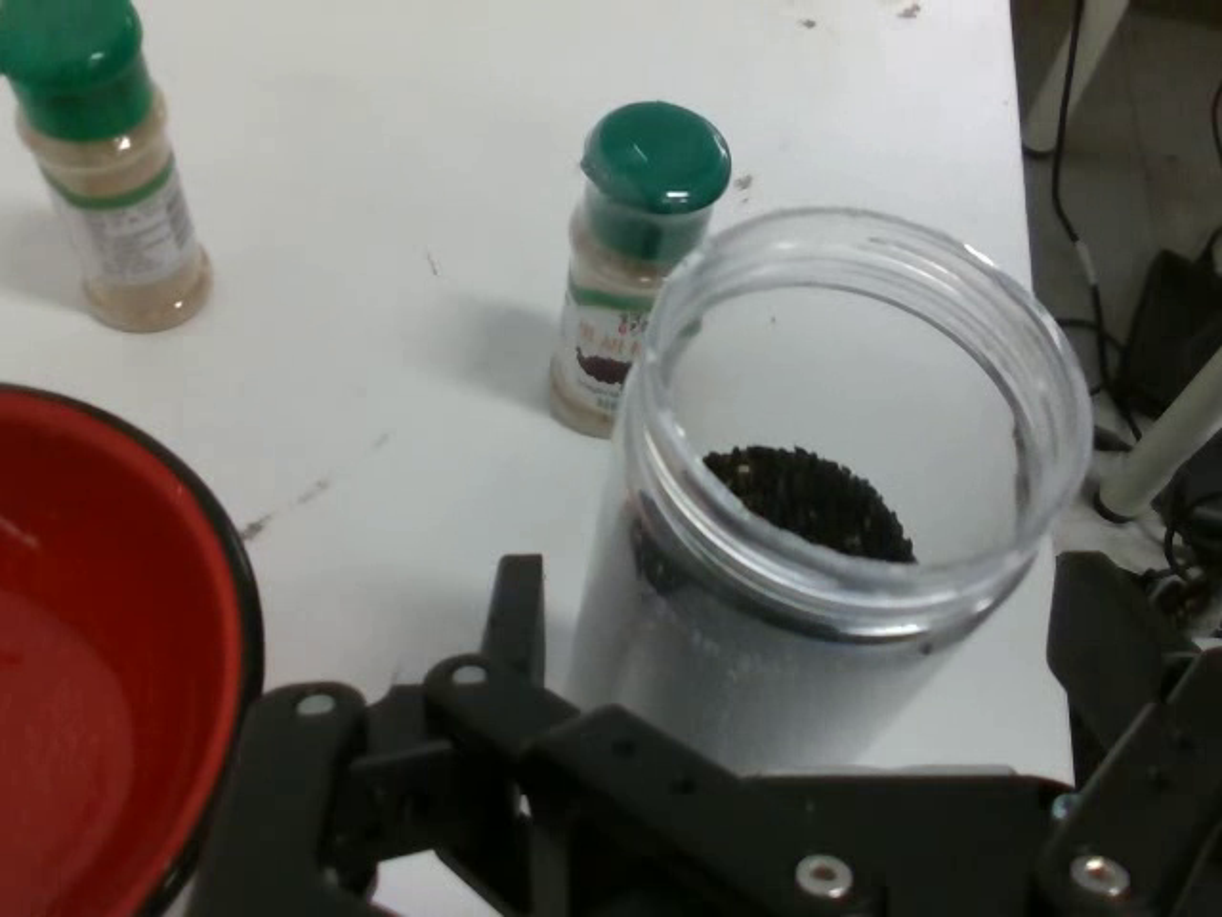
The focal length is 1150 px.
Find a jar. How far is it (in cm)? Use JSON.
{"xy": [850, 335], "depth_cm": 18.3}
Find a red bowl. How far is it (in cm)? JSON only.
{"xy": [128, 600], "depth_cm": 28.8}
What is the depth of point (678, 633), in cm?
17.3
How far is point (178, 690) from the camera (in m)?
0.275
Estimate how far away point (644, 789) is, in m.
0.107
